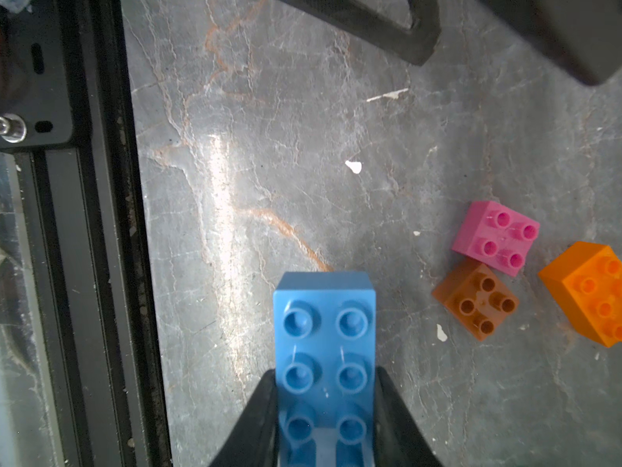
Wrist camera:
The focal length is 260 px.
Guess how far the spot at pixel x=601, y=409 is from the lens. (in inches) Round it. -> 7 in
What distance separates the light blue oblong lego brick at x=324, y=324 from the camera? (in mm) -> 78 mm
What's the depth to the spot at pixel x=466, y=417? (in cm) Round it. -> 17 cm
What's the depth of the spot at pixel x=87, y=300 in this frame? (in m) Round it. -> 0.18 m
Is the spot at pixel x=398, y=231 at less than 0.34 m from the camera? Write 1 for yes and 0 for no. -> 1
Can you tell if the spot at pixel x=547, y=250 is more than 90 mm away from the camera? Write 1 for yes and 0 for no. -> 1
